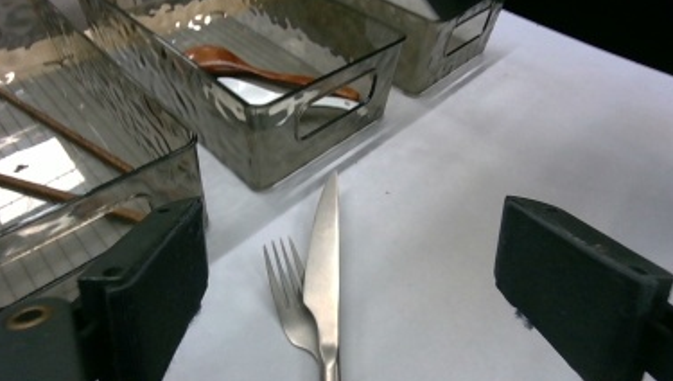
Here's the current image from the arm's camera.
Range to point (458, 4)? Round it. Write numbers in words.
thirty-nine centimetres
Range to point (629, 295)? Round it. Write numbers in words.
six centimetres
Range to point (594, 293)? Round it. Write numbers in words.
seven centimetres
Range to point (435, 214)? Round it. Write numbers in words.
twenty-nine centimetres
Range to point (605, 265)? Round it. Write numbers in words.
seven centimetres
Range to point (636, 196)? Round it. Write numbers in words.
thirty-three centimetres
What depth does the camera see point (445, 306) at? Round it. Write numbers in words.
twenty-four centimetres
